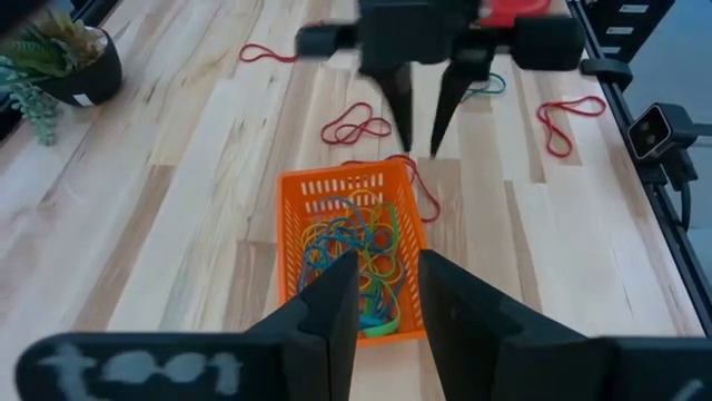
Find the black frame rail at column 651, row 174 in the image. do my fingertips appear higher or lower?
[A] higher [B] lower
[B] lower
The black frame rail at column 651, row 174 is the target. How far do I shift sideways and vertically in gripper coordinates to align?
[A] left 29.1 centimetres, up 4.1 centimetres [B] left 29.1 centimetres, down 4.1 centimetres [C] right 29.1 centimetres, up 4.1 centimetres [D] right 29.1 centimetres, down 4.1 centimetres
[D] right 29.1 centimetres, down 4.1 centimetres
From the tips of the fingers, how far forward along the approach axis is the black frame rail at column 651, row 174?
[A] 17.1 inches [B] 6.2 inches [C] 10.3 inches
[C] 10.3 inches
